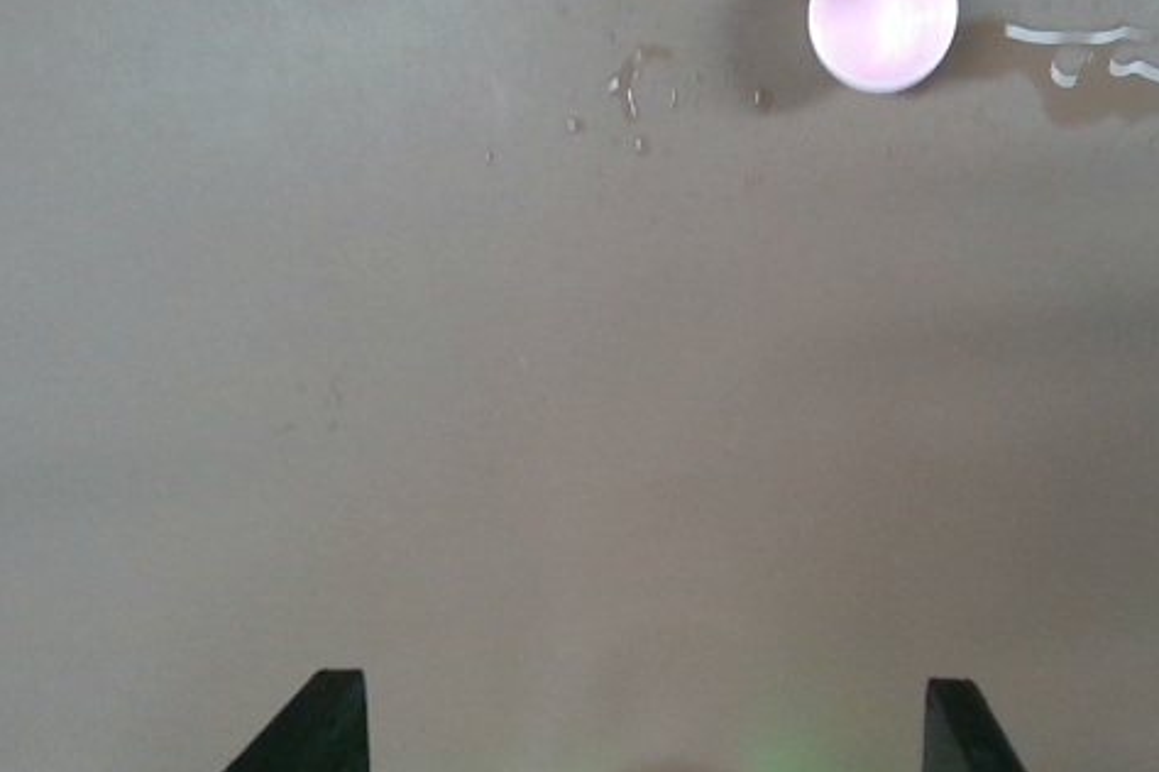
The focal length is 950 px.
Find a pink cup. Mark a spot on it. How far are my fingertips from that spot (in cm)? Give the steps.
Where the fingertips would meet: at (647, 730), depth ≈ 16.4 cm
Pink cup: at (886, 1), depth ≈ 52.1 cm
Forward = object depth - fingertip depth = 52.1 - 16.4 = 35.7 cm
Right of the fingertips ≈ 10.9 cm
Down from the fingertips ≈ -26.7 cm
Total distance = sqrt(forward^2 + right^2 + down^2) = sqrt(35.7^2 + 10.9^2 + (-26.7)^2) = 45.9 cm
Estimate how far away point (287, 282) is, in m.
0.61
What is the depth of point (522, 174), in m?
0.59
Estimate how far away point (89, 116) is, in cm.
58.0
